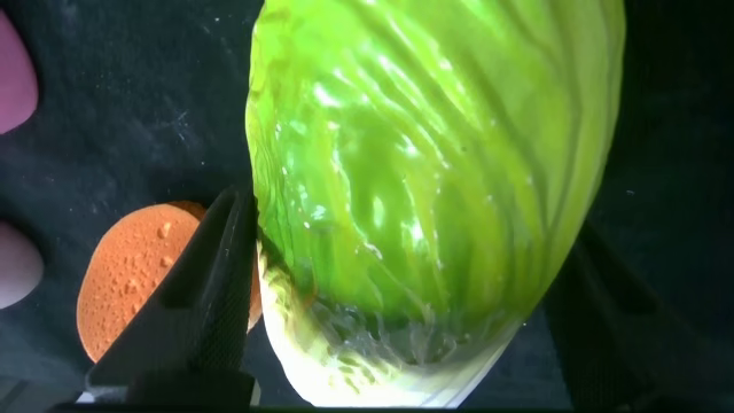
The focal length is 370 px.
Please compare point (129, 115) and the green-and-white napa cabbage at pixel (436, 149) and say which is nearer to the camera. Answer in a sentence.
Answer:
Of point (129, 115) and the green-and-white napa cabbage at pixel (436, 149), the camera is closer to the green-and-white napa cabbage at pixel (436, 149).
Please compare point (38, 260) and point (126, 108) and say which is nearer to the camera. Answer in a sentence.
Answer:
Of point (38, 260) and point (126, 108), the camera is closer to point (126, 108).
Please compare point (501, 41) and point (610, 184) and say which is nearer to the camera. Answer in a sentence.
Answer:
Of point (501, 41) and point (610, 184), the camera is closer to point (501, 41).
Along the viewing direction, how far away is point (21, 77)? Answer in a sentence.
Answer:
In camera coordinates, point (21, 77) has a depth of 13.9 cm.
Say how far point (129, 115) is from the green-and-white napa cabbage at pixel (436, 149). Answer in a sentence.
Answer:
Measured in 3D, the distance from point (129, 115) to the green-and-white napa cabbage at pixel (436, 149) is 13.8 cm.
